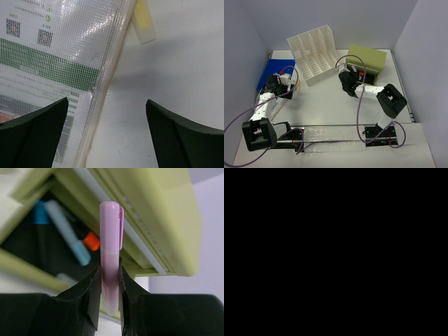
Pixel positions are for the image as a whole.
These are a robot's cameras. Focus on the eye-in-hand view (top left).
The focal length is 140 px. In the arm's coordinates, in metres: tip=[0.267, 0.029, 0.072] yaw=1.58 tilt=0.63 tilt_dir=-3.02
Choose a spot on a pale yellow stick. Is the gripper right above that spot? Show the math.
Pale yellow stick: pixel (143, 24)
Where the gripper would land: (111, 85)
Offset right in the picture: about 0.042 m
Offset up in the picture: about 0.086 m
Picture right, in the arm's axes = (cos(yaw), sin(yaw)) = (cos(1.58), sin(1.58)) = (-0.009, 1.000)
Picture up, in the arm's axes = (-sin(yaw), cos(yaw)) = (-1.000, -0.009)
Move = offset right * picture right + offset up * picture up = 0.042 * (-0.009, 1.000) + 0.086 * (-1.000, -0.009) = (-0.086, 0.041) m
New position = tip + move = (0.267, 0.029) + (-0.086, 0.041) = (0.181, 0.070) m
Distance to move = sqrt((-0.086)^2 + 0.041^2) = 0.095 m
Lined up (within 0.02 m)? 0.095 >= 0.02, so no
